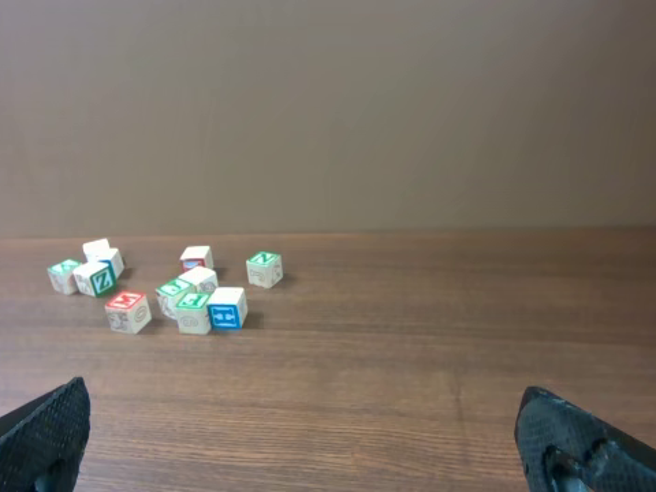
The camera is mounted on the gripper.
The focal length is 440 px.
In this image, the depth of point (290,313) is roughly 45.6 cm.
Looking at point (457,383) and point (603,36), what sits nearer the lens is point (457,383).
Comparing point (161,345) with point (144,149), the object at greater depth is point (144,149).
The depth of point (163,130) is 58.6 cm.
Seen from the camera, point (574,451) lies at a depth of 7.7 cm.
